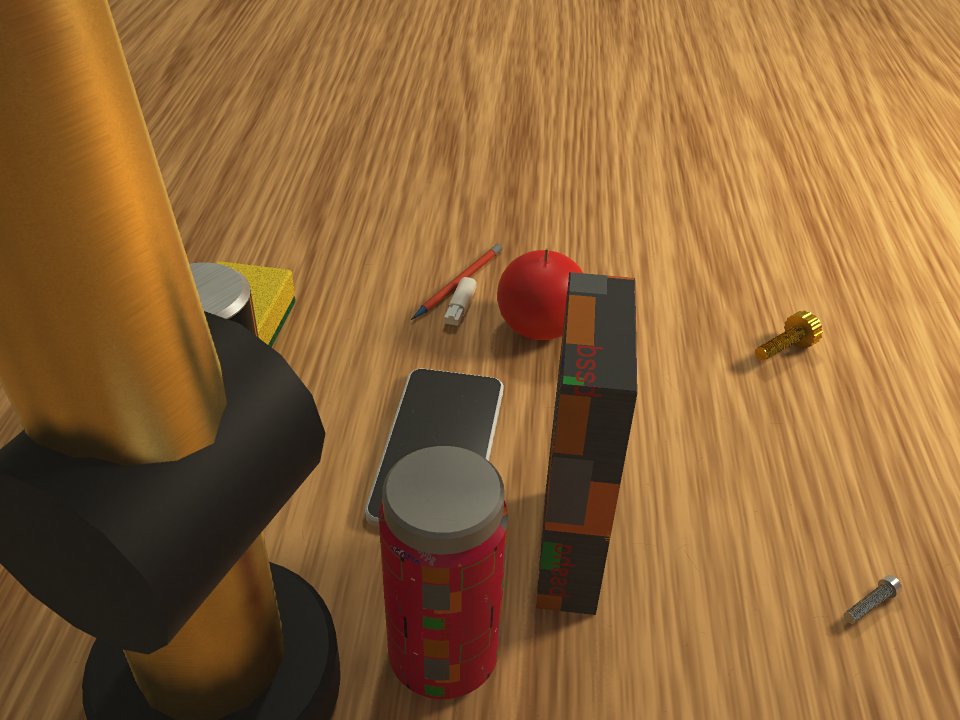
What's the camera's distance to the plug at [460, 301]? Answer in a sentence.
The depth of the plug at [460, 301] is 75.2cm.
Give the depth of the jar at [443, 569] relative to the camera. Answer in a sentence.
The camera's distance to the jar at [443, 569] comes out to 42.3cm.
If I'm looking through this camera, how far away is the surface at [855, 621]? Answer in a sentence.
The depth of the surface at [855, 621] is 54.1cm.
How far away from the viewer does the bolt at [874, 598] sit? Answer in a sentence.
The bolt at [874, 598] has a depth from the camera of 54.9cm.
What's the depth to the surface at [368, 640]? Answer in a sentence.
The surface at [368, 640] has a depth from the camera of 53.1cm.
How far does the surface at [242, 349] lie from the point of view of this shot? Answer in a sentence.
The surface at [242, 349] has a depth from the camera of 38.7cm.
need distance the plug at [460, 301] to the surface at [855, 621]
Answer in a sentence.
distance from the plug at [460, 301] to the surface at [855, 621] is roughly 37.3cm
